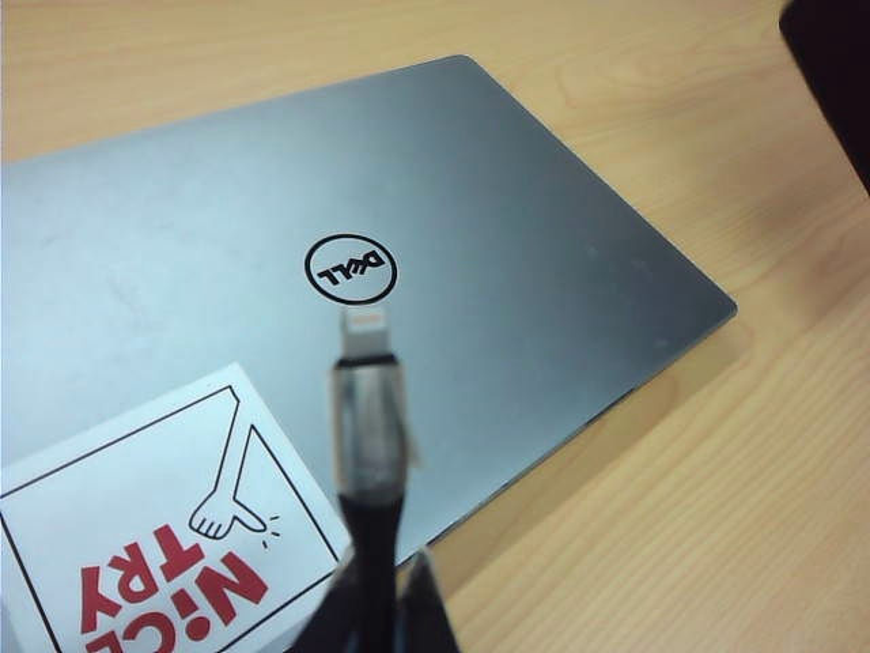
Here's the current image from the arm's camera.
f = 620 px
Question: Consider the silver laptop. Is the Dell logo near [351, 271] to its right or its left in the image?
Answer: right

Question: Quick check: is the Dell logo less than 23 mm wide?
Answer: no

